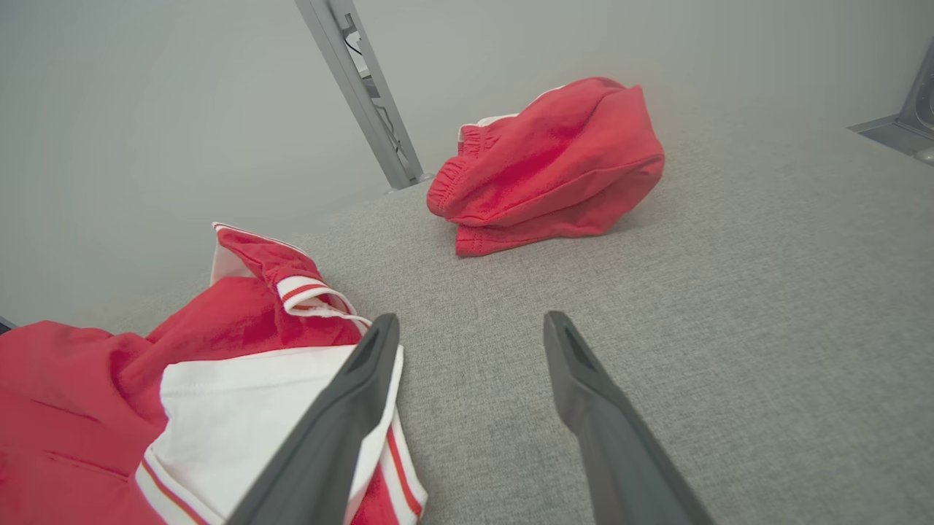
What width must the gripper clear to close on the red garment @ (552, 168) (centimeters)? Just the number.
8.3
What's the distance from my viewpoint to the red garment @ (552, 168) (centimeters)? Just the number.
20.3
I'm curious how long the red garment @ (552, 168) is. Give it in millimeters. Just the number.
131
